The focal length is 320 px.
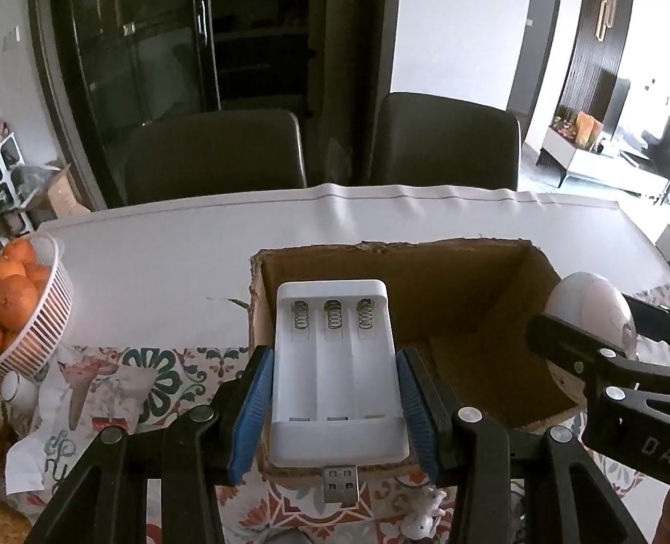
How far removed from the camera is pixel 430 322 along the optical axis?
29.7 centimetres

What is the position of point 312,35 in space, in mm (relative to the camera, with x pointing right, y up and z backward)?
(-101, 1064, -1141)

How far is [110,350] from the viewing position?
31.4 cm

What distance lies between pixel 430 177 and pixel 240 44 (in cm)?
110.2

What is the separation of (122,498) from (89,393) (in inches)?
10.28

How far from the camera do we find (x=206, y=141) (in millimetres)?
515

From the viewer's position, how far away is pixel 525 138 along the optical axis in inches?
95.86

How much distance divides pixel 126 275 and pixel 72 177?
1389 mm

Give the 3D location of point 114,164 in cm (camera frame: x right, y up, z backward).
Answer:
(-115.7, 56.7, -131.7)

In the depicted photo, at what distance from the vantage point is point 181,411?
0.277 metres

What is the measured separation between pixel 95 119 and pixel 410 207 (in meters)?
1.562

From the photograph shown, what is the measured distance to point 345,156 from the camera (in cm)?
162.3

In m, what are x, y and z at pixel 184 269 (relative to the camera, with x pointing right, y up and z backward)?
(-0.207, 0.003, -0.405)

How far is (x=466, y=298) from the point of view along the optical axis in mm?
271

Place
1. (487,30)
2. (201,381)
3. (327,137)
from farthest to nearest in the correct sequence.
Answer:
(327,137)
(487,30)
(201,381)

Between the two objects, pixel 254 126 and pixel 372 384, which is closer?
pixel 372 384

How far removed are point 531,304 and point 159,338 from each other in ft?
1.302

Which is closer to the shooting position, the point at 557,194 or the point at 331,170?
the point at 557,194

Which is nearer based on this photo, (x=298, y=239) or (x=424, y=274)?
(x=424, y=274)

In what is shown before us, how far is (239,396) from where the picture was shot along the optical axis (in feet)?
0.275

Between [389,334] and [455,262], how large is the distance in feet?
0.432

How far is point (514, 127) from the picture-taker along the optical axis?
64.7 centimetres

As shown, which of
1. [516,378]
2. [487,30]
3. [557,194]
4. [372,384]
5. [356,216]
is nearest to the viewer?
[372,384]
